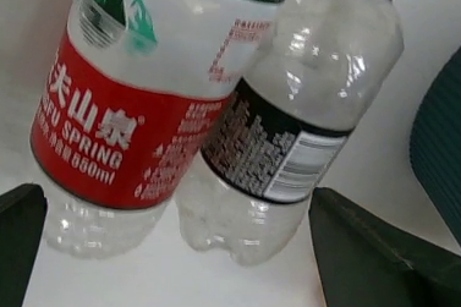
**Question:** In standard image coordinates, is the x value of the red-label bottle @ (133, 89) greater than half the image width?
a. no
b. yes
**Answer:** a. no

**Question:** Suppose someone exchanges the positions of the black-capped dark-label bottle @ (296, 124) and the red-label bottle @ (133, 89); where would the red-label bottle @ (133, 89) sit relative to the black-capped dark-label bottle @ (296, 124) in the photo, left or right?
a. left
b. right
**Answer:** b. right

